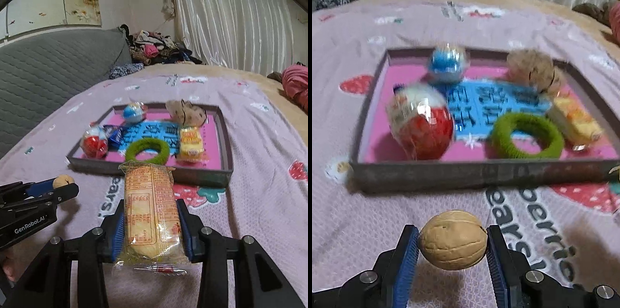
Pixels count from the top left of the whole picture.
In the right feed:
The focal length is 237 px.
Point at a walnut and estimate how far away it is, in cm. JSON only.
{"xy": [452, 239], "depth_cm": 10.3}
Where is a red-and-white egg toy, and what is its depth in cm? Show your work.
Pixel: (422, 125)
Endpoints: (390, 130), (449, 112)
Size in pixels = sqrt((449 - 390)^2 + (130 - 112)^2) = 62 px
Physical size ≈ 4.9 cm
Depth = focal length * physical size / size in pixels = 237 * 4.9 / 62 = 18.7 cm
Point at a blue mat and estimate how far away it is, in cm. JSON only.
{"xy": [489, 107], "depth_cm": 27.6}
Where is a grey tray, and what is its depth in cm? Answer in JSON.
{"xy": [442, 177], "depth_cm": 19.2}
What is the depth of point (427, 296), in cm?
13.9
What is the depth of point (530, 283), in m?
0.074
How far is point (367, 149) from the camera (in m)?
0.217
